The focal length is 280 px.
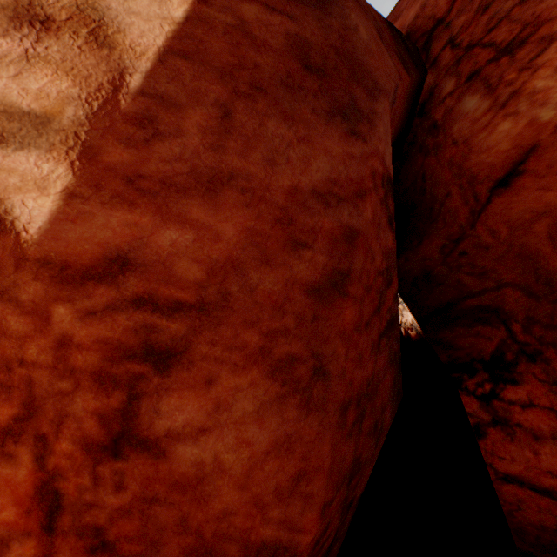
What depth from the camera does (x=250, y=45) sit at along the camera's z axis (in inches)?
79.8

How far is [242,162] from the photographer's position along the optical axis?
6.18ft

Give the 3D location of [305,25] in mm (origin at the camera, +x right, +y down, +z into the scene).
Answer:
(217, -2002, 2205)

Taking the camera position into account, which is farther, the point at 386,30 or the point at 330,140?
the point at 386,30

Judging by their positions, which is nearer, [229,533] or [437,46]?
[229,533]

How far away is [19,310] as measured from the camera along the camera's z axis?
1.48 m

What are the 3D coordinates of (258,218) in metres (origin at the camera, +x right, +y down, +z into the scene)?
(-0.14, -0.40, 1.86)

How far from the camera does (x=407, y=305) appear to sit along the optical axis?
16.5 ft

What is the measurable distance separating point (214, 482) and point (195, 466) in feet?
0.53

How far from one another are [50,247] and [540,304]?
4927mm

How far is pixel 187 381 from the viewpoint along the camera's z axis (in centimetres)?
164

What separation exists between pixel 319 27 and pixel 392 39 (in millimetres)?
1518

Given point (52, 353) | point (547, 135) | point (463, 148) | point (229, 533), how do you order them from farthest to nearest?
point (463, 148) > point (547, 135) > point (229, 533) > point (52, 353)

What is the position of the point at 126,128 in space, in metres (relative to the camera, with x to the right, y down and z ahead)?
(-0.92, -0.91, 1.69)

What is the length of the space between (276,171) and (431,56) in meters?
4.32

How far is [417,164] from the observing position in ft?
15.7

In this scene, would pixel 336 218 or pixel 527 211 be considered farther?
pixel 527 211

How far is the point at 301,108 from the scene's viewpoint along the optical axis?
2.07 meters

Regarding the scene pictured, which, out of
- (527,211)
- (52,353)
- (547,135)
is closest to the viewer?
(52,353)

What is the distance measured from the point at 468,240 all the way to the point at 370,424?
3.13 meters

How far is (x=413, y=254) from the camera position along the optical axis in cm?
492

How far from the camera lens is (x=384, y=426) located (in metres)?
3.06

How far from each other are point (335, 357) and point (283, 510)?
103 centimetres
